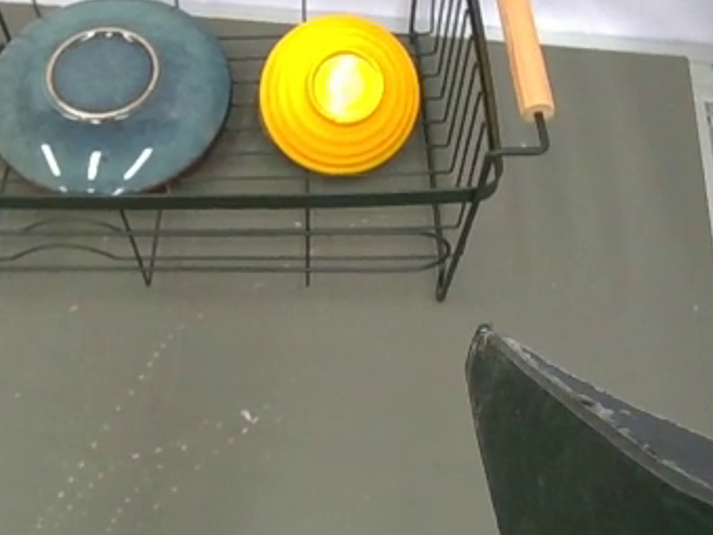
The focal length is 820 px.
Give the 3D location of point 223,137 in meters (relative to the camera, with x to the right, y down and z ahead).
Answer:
(-0.114, -0.110, 0.687)

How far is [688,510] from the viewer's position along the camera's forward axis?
0.272 ft

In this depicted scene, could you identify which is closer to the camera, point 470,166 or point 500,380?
point 500,380

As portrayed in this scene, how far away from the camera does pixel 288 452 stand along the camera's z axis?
0.56 meters

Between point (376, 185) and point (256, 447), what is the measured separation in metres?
0.23

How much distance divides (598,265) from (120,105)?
390 mm

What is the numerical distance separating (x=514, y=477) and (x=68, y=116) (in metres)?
0.58

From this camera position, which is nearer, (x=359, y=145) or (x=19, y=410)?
(x=19, y=410)

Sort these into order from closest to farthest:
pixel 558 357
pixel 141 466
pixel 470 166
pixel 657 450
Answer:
1. pixel 657 450
2. pixel 141 466
3. pixel 558 357
4. pixel 470 166

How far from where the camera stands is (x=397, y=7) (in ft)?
2.46

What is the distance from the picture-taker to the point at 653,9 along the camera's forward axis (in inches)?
30.21

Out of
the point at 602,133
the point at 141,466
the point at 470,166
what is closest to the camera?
the point at 141,466

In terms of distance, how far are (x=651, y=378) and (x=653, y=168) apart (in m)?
0.19

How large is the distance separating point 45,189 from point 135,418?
0.20 m

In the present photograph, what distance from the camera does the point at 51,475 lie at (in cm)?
54.4

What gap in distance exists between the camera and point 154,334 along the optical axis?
0.60 m

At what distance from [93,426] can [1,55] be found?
33.8cm

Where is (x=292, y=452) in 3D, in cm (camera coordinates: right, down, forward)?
(-4.4, 12.5, 56.1)

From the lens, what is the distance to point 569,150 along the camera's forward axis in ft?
2.31

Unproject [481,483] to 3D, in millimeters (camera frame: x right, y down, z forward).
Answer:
(79, 141, 557)

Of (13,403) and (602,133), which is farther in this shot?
(602,133)

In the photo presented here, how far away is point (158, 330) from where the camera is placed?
603mm

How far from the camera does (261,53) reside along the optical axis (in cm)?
73.7
